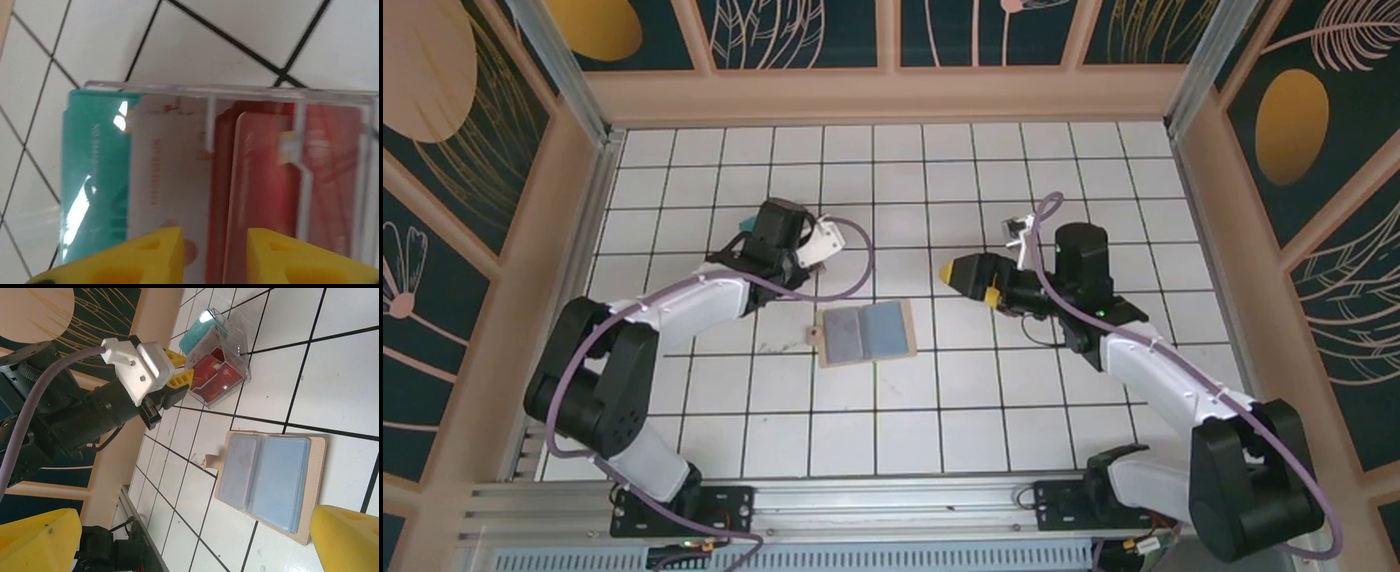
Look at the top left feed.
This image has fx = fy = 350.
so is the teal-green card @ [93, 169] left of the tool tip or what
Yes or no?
yes
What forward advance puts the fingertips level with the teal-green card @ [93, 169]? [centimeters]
About 5.9 centimeters.
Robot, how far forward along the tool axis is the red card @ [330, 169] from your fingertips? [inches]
1.5 inches.
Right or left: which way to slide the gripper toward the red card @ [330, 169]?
That's right.
